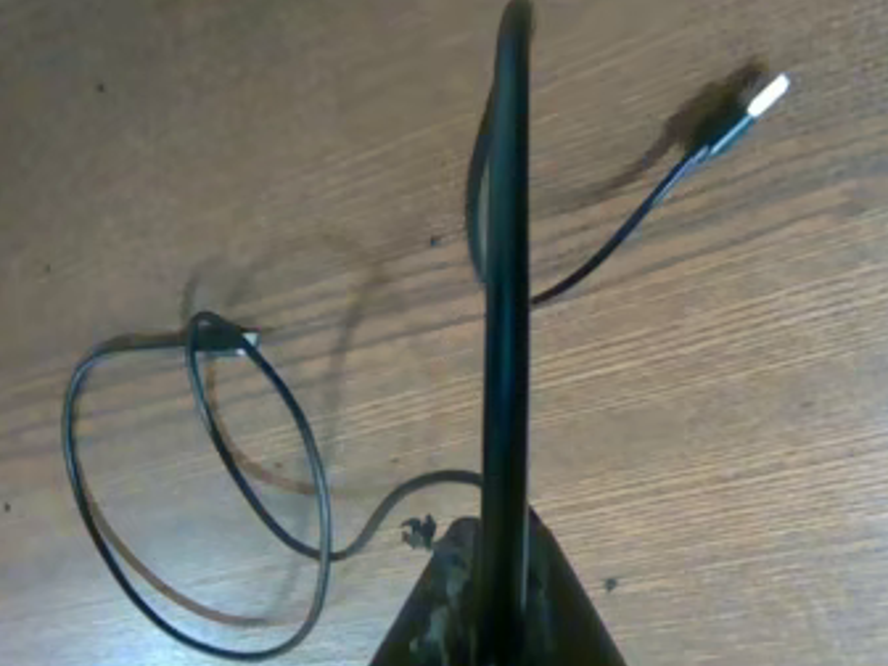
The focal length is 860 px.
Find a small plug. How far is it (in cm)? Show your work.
Position in the image: (722, 128)
Endpoints: (694, 155), (774, 74)
Apparent span = sqrt((774 - 694)^2 + (155 - 74)^2) = 114 px
Physical span ≈ 3.4 cm
Distance from the camera = focal length * physical span / apparent span = 860 * 3.4 / 114 = 25.6 cm
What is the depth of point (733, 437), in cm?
27.8
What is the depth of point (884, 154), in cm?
25.3
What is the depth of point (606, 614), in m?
0.30
